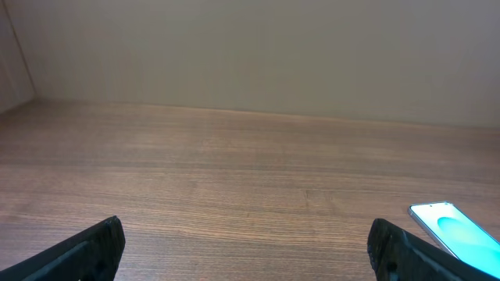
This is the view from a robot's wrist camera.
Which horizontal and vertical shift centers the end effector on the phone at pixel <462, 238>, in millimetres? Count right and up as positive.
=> (261, -170)
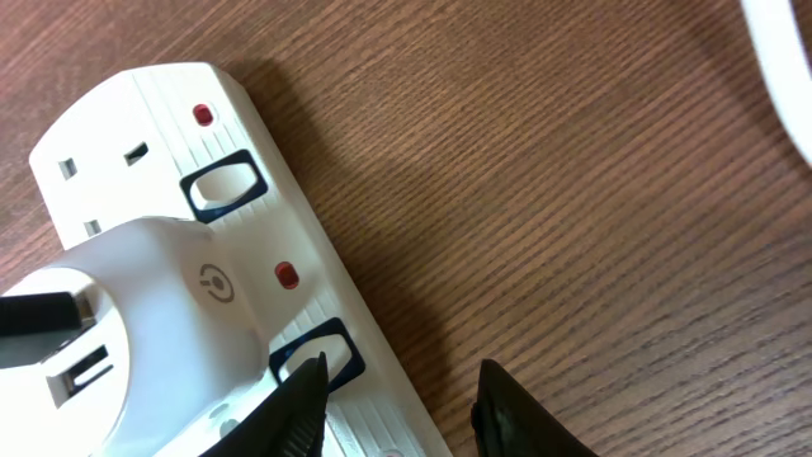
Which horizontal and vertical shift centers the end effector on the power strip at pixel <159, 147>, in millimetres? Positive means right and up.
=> (-68, 44)
